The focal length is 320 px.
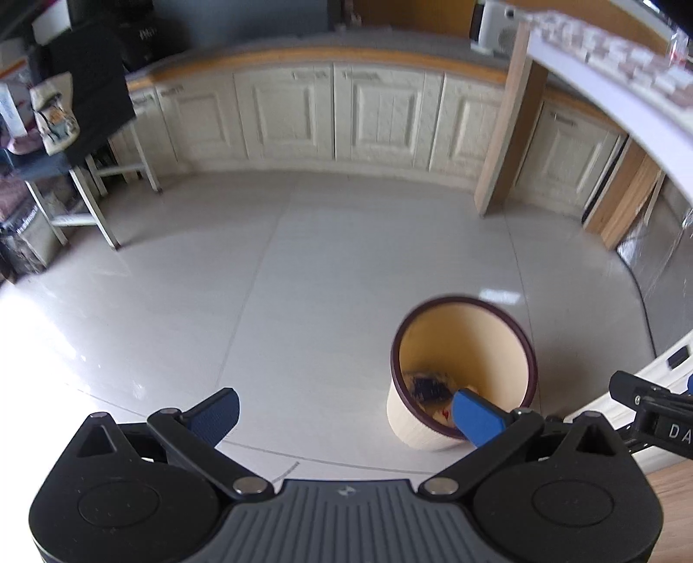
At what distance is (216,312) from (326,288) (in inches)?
11.82

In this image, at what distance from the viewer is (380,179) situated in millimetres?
1126

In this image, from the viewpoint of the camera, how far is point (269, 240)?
94.9cm

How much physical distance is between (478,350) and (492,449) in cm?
56.9

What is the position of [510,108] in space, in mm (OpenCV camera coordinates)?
(471, -593, 695)

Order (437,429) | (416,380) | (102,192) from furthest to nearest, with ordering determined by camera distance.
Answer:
(102,192) → (416,380) → (437,429)

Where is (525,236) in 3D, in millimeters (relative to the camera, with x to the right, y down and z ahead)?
(624, -278, 981)

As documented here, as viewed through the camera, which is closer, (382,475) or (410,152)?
(382,475)

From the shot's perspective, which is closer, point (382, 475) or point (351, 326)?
point (382, 475)

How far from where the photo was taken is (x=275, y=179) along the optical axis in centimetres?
112.9

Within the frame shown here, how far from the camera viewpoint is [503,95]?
744 mm

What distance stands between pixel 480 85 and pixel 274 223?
80.0cm

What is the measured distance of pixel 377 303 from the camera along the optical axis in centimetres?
82.3

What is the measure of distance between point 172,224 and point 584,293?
144.0 cm

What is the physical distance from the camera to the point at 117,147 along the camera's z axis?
1.04m

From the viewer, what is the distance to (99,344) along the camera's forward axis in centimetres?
74.5

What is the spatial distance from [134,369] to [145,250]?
1.490 ft

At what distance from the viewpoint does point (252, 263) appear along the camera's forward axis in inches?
35.32

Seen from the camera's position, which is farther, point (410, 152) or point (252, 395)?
point (410, 152)

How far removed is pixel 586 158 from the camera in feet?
2.71

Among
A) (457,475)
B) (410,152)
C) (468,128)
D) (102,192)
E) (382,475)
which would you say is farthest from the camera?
(102,192)

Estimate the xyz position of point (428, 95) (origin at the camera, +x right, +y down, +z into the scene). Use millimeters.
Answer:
(257, -690, 818)

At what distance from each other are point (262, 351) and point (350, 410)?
251 millimetres
